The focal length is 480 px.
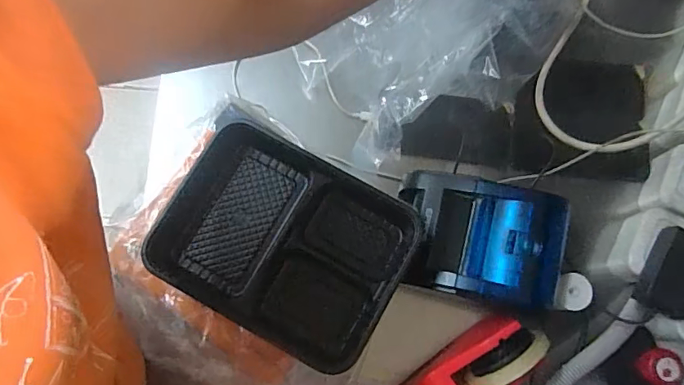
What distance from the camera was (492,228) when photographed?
48.0 centimetres

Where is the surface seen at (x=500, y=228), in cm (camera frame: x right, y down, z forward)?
(16.0, 3.6, 47.6)

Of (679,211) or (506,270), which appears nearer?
(506,270)

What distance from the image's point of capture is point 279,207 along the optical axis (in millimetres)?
475

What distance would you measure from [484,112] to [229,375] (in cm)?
42.5

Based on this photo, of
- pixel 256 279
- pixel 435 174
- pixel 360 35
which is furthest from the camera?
pixel 360 35

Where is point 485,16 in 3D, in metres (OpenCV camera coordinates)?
(0.164, -0.200, 0.550)

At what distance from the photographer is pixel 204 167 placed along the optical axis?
478 millimetres

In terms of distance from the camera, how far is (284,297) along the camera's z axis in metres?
0.44

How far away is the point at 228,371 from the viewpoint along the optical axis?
46.9 cm

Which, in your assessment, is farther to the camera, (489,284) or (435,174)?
(435,174)

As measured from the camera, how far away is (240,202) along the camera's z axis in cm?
47.7

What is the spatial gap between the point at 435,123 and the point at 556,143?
14.7 centimetres

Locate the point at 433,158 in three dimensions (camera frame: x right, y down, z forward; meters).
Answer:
(0.116, -0.042, 0.604)

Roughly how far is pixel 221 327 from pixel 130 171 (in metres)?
0.19

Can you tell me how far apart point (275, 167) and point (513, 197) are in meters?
0.24

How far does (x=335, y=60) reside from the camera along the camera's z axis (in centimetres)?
58.3

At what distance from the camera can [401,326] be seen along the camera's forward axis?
0.60 meters

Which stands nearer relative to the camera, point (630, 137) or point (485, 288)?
point (485, 288)

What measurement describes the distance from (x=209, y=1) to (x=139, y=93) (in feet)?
0.81

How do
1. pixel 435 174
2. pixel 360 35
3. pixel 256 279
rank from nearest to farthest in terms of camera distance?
1. pixel 256 279
2. pixel 435 174
3. pixel 360 35

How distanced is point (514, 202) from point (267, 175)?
0.814 feet

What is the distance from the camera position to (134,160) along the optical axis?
1.634 feet
